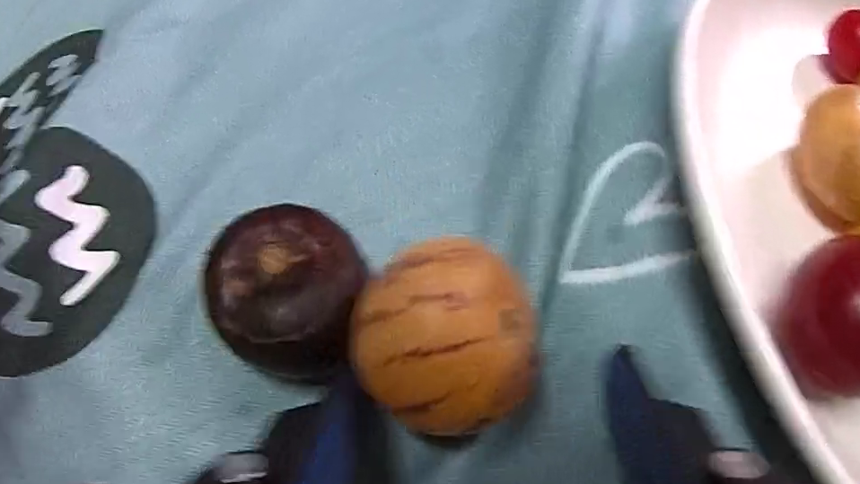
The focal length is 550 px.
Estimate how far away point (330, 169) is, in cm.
15.2
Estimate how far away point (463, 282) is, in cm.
10.6
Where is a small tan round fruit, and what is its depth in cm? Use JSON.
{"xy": [859, 158], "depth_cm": 13.0}
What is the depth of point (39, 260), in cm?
12.0
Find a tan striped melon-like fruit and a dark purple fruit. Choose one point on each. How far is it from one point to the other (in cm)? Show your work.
Tan striped melon-like fruit: pixel (441, 348), depth ~ 9.9 cm
Dark purple fruit: pixel (285, 271), depth ~ 11.7 cm
Offset across the image ~ 3.9 cm
Depth offset = 11.7 - 9.9 = 1.8 cm
Distance = sqrt(offset across the image**2 + depth offset**2) = sqrt(3.9**2 + 1.8**2) = 4.3 cm
